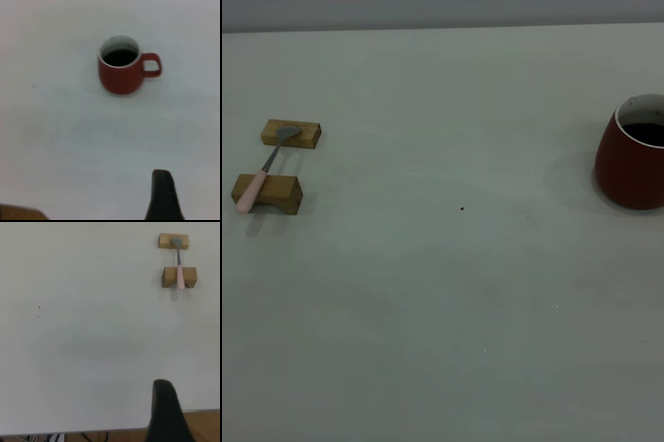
With pixel (x=125, y=177) set to zero depth, pixel (x=85, y=37) sits at 16.1 cm.
The red cup at (x=121, y=71) has a depth from the camera of 49.7 cm.
From the lens, pixel (x=33, y=110) is about 55.5 cm away.
A string stretched from pixel (x=214, y=101) to the red cup at (x=121, y=71) would measure 19.5 cm.
Along the camera's viewing axis, pixel (x=131, y=94) is 56.0 cm out.
Pixel (x=214, y=101) is at a depth of 54.3 cm.
The estimated depth of pixel (x=72, y=18) from the camera is 67.2 cm.
